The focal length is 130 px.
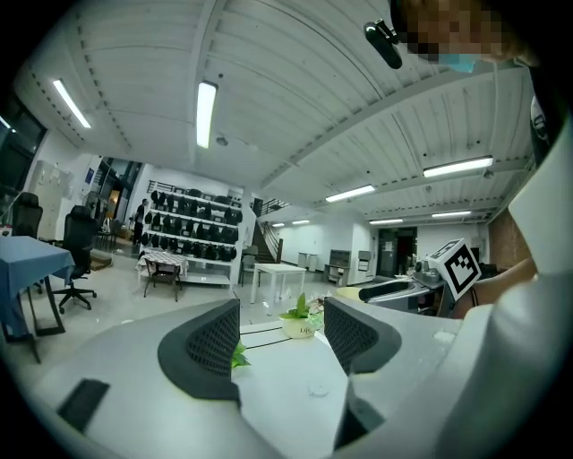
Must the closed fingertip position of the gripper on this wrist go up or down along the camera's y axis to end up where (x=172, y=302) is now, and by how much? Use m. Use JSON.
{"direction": "down", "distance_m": 1.056}

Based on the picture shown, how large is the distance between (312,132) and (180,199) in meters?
2.74

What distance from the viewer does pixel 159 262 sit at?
156.0 cm

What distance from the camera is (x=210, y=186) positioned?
593.3 cm

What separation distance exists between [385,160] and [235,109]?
2663 mm

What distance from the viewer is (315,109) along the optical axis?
141.3 centimetres

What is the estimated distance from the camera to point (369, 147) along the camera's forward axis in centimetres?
183.8

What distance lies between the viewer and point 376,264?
5389mm

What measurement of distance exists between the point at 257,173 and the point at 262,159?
0.66 metres

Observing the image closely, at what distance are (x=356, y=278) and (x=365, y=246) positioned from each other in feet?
4.50

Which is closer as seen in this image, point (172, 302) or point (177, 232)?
point (172, 302)

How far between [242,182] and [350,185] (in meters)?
2.86

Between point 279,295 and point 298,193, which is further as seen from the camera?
point 298,193

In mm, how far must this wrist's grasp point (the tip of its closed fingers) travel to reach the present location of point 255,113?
2314

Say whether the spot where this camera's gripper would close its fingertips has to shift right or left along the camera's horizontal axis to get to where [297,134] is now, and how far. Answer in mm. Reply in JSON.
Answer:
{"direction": "right", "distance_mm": 206}

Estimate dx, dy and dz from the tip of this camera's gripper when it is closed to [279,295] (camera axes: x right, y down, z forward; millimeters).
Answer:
(-111, 1375, 2735)

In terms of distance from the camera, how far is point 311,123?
1.65m

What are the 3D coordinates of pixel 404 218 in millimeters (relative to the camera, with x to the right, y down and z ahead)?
(4143, -453, 3771)

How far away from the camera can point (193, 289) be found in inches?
91.68

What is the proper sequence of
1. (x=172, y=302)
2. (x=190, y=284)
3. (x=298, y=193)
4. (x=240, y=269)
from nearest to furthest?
(x=172, y=302), (x=190, y=284), (x=240, y=269), (x=298, y=193)

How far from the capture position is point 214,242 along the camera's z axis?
268.1 centimetres

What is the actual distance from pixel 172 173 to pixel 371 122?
308.95 inches

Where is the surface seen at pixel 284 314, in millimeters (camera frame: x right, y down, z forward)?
(0, 271, 402)

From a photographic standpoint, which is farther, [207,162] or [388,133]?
[207,162]

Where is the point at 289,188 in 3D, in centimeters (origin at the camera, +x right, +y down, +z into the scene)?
(15.7, -129.1, 397.8)

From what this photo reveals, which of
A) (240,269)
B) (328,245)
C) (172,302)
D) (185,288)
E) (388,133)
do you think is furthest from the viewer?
(328,245)

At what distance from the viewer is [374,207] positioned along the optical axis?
4.20 metres
